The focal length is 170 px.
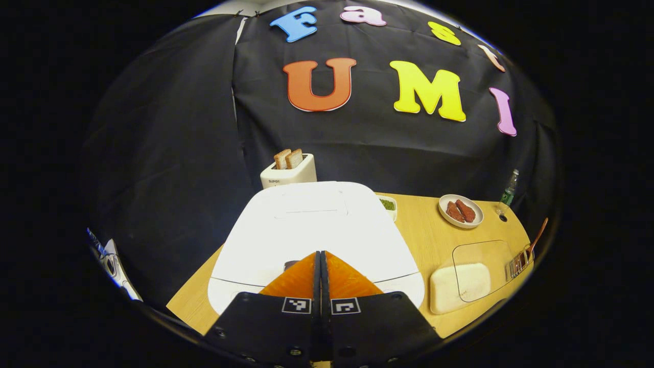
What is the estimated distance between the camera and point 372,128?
1.971 feet

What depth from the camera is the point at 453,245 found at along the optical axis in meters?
0.320

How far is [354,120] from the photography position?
1.968ft

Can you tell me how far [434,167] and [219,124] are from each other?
983mm

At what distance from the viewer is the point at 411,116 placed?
21.39 inches

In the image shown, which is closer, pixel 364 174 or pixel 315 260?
pixel 315 260

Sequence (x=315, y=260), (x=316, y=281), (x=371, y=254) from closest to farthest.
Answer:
(x=316, y=281) < (x=315, y=260) < (x=371, y=254)

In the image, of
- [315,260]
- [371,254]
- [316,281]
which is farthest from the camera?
[371,254]

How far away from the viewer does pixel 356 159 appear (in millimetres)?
675

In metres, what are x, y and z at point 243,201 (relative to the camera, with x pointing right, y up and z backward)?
(-0.439, -0.089, -0.770)

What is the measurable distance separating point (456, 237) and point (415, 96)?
1.990 feet

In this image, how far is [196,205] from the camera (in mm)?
555

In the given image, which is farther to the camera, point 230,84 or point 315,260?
point 230,84

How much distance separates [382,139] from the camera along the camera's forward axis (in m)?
0.614

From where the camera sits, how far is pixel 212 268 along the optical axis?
0.905 feet

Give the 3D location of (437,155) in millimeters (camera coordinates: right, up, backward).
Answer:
(479, 153, -582)

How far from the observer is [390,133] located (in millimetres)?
596

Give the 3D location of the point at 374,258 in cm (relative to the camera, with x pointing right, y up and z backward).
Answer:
(5.4, -9.4, -16.4)

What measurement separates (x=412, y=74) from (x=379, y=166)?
1.647ft

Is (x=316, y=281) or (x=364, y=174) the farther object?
(x=364, y=174)

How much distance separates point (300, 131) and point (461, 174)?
783 mm

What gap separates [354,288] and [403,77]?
0.752 meters

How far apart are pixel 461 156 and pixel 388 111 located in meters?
0.409
